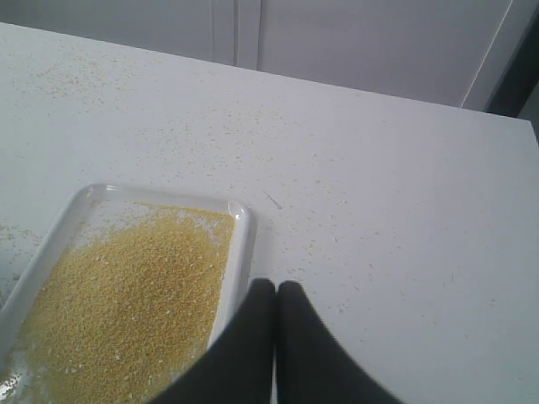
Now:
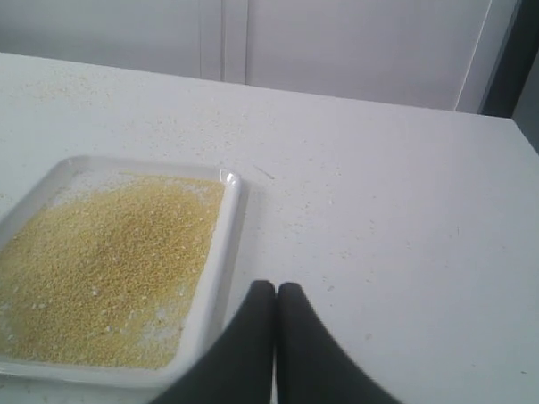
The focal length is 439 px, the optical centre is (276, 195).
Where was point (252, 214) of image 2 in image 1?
[259, 257]
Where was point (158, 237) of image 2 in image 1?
[172, 291]
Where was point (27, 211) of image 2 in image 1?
[52, 258]
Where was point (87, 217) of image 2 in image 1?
[106, 264]
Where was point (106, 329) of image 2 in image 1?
[129, 396]
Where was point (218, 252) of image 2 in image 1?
[226, 308]
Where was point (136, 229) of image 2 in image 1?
[152, 282]
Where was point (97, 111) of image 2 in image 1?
[109, 113]
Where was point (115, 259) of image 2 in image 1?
[134, 319]
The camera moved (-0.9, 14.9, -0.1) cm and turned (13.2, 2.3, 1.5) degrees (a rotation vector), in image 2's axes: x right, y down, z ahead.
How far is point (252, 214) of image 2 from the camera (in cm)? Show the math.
Match in image 1: (259, 257)
Lens distortion: small
With the camera's turn undone = (259, 257) rotated by (-13.2, -2.3, -1.5) degrees = (243, 367)
Shift in y = 367 - 214 = 153 px
Pixels from centre = 367 - 195 = 172 px
Depth = (focal length * move down - pixels from centre * move ahead) / shift = (439 * 14.9 - 172 * (-0.1)) / 153 = (6541.1 - (-17.2)) / 153 = 6558.3 / 153 = 42.9 cm
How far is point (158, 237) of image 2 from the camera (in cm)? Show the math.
Match in image 1: (172, 291)
Lens distortion: small
With the camera's turn undone = (172, 291) rotated by (-13.2, -2.3, -1.5) degrees = (148, 410)
Shift in y = 410 - 237 = 173 px
Pixels from centre = 410 - 195 = 215 px
Depth = (focal length * move down - pixels from centre * move ahead) / shift = (439 * 14.9 - 215 * (-0.1)) / 173 = (6541.1 - (-21.5)) / 173 = 6562.6 / 173 = 37.9 cm
